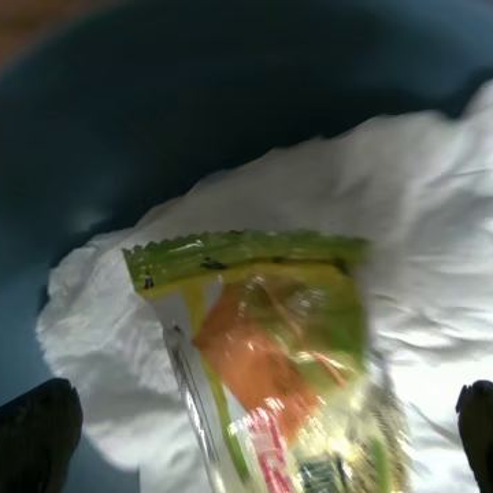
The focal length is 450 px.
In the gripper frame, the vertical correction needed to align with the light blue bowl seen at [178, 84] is 6.1 cm up.
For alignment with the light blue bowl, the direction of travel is left.
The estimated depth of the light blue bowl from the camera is 10.5 cm.
